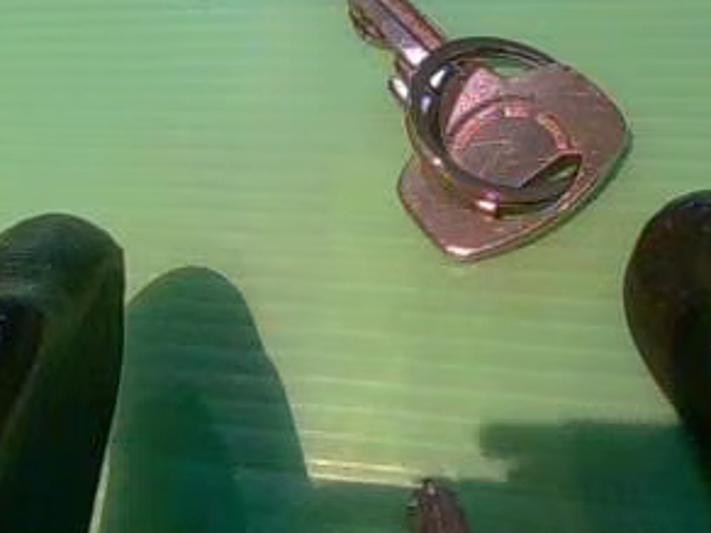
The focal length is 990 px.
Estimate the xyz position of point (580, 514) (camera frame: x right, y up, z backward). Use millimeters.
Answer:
(22, -24, -100)

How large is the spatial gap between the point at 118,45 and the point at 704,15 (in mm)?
76

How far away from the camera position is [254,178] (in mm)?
122

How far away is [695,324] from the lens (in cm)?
9.4

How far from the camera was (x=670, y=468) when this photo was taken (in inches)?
3.94

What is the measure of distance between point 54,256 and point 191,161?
0.124 ft

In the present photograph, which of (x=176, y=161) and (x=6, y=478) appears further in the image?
(x=176, y=161)

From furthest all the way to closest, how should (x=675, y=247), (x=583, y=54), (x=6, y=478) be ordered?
(x=583, y=54) > (x=675, y=247) > (x=6, y=478)

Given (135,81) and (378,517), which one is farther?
(135,81)

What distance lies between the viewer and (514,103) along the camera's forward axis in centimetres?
11.3

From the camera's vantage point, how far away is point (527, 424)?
0.105m

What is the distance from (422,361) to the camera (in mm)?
110

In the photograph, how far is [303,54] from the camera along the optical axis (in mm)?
128

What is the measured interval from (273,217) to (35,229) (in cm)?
3.3

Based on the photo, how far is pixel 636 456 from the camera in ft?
0.332

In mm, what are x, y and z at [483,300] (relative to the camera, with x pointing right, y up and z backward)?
(14, -4, -112)

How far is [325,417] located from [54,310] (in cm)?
3.9
